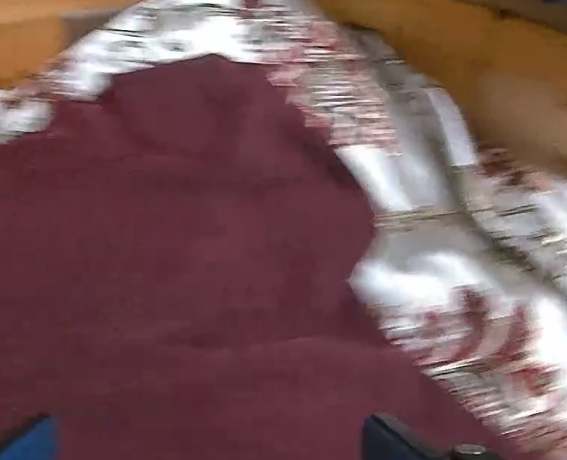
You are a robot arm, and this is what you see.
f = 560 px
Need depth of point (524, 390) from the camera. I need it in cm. approx. 31.3 centimetres
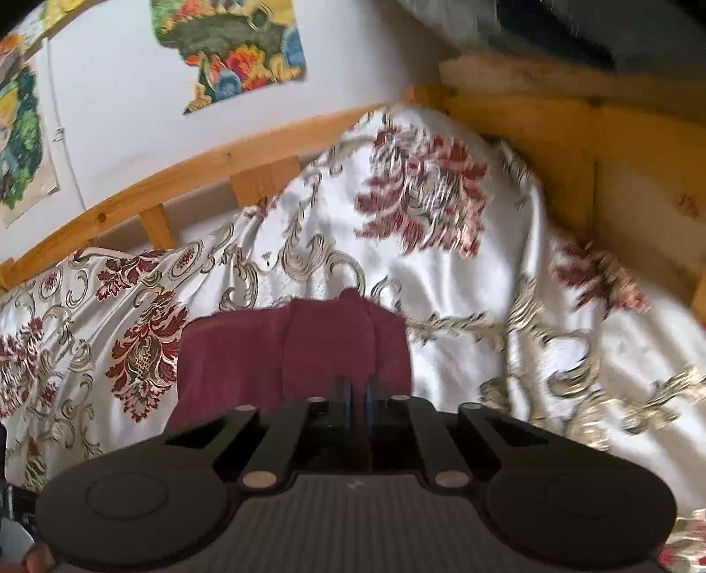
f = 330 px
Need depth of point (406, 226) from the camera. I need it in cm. approx. 30.6 centimetres
